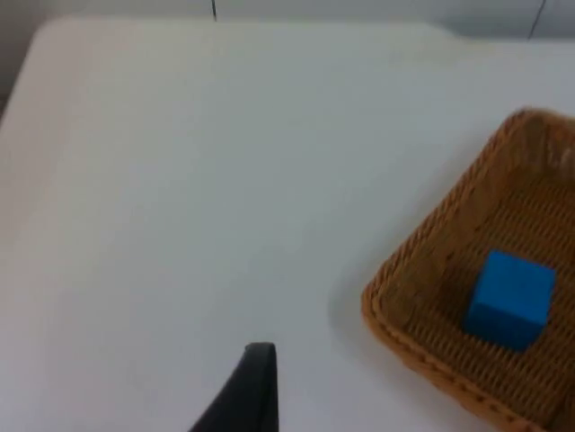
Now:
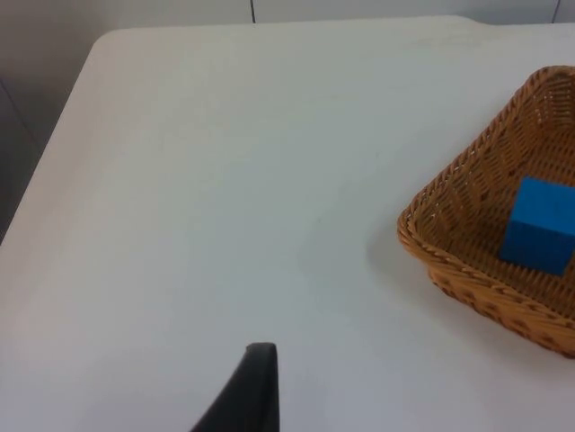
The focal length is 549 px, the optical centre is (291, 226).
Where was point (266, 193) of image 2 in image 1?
[223, 235]
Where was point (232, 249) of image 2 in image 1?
[185, 304]
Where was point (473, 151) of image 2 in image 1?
[442, 212]
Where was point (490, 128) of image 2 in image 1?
[460, 184]
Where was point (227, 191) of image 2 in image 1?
[181, 231]
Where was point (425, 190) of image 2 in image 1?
[391, 259]
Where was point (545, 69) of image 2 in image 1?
[521, 114]
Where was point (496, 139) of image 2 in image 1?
[466, 198]
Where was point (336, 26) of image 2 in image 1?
[304, 32]
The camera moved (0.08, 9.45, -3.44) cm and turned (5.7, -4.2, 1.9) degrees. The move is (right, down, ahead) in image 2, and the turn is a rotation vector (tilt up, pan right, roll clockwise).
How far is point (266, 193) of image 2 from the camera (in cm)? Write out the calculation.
In image 1: (223, 235)
Lens distortion: small
Corrected for the turn = (223, 235) rotated by (-5.7, 4.2, -1.9) degrees = (265, 291)
Parallax in y = 291 − 193 = 98 px
Pixels from centre = 291 − 226 = 65 px
Depth = (focal length × move down − pixels from centre × move ahead) / parallax = (549 × 9.45 − 65 × (-3.44)) / 98 = (5188.05 − (-223.6)) / 98 = 5411.65 / 98 = 55.2 cm
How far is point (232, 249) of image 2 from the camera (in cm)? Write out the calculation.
In image 1: (185, 304)
Lens distortion: small
Corrected for the turn = (185, 304) rotated by (-5.7, 4.2, -1.9) degrees = (228, 362)
Parallax in y = 362 − 249 = 113 px
Pixels from centre = 362 − 226 = 136 px
Depth = (focal length × move down − pixels from centre × move ahead) / parallax = (549 × 9.45 − 136 × (-3.44)) / 113 = (5188.05 − (-467.84)) / 113 = 5655.89 / 113 = 50.1 cm
